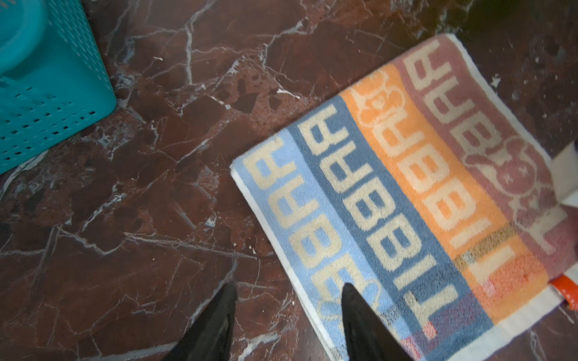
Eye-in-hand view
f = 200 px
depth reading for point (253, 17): 25.3 centimetres
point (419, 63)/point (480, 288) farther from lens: Point (419, 63)
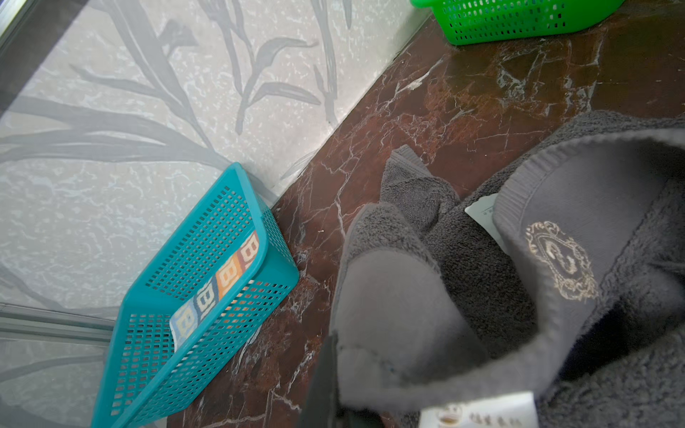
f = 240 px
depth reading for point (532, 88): 28.2 centimetres
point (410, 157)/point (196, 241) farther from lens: Point (196, 241)
